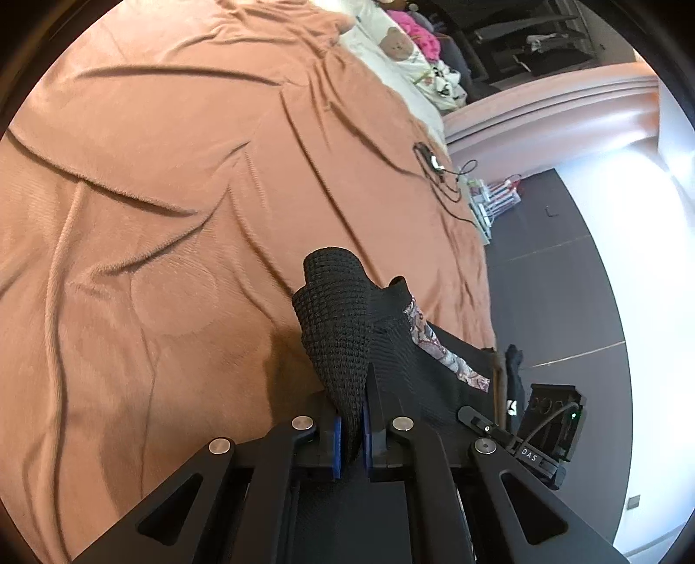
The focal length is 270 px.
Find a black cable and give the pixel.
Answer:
[434,162]

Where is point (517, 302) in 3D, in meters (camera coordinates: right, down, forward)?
(1.016, 0.012, 1.363)

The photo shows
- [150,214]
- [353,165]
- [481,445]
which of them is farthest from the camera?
[353,165]

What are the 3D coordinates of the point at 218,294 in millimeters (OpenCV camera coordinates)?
(-77, -3, 148)

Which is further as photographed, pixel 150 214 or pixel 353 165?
pixel 353 165

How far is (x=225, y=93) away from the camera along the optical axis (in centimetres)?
19.4

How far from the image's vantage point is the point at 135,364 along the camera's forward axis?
10.0 centimetres

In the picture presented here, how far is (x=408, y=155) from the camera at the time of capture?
1.613 ft

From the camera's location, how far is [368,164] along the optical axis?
370 millimetres

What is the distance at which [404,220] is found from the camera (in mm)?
407

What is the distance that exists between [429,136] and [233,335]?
35.12 inches

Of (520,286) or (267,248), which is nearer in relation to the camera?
(267,248)

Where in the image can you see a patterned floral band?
[439,347]

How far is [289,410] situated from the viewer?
165mm

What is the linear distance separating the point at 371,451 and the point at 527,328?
160.1cm

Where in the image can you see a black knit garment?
(334, 313)

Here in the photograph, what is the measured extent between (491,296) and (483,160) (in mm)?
865

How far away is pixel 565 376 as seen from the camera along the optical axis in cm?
105.4

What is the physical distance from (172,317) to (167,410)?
5.0cm

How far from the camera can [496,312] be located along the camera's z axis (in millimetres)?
1451
